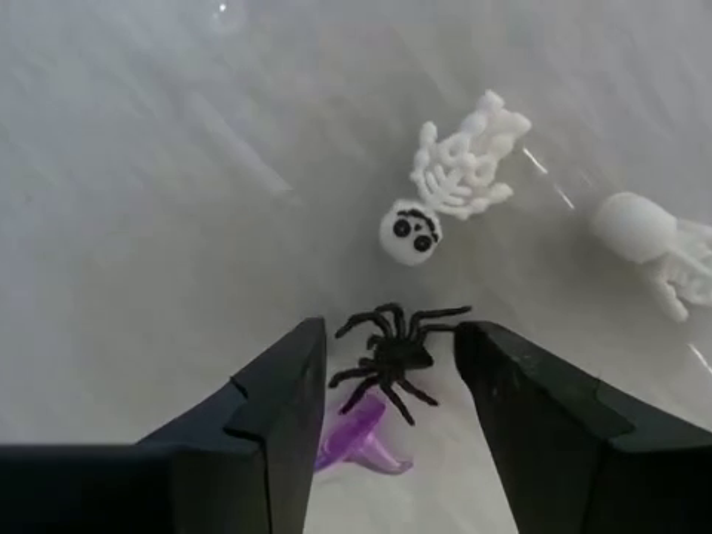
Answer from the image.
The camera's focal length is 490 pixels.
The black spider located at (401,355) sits 10 cm from the camera.
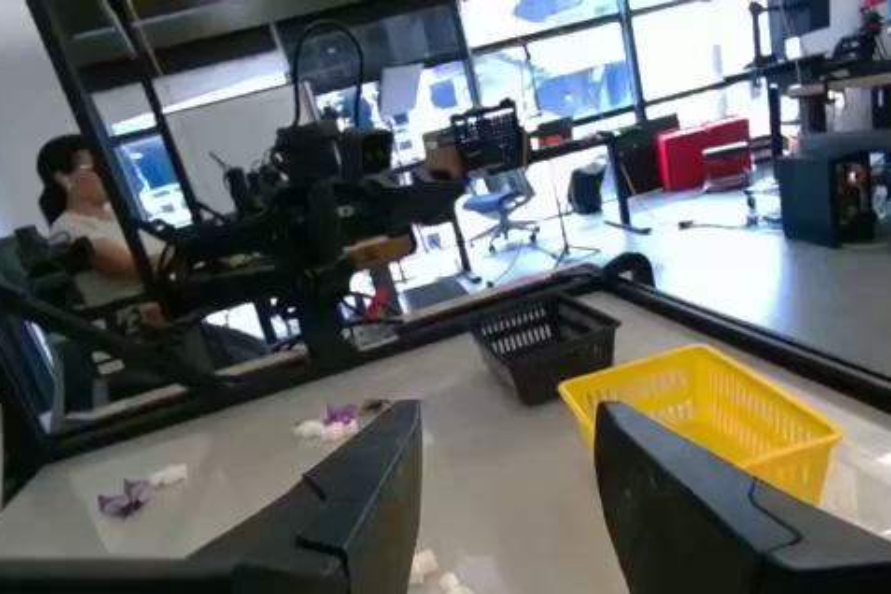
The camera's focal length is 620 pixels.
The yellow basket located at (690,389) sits 44 cm from the camera.
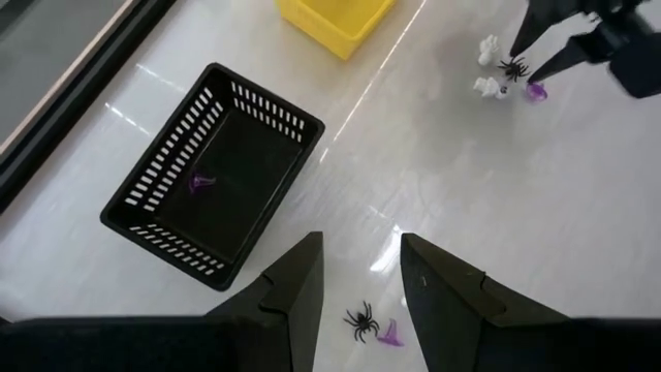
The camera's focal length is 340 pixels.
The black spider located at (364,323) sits 30 cm from the camera.
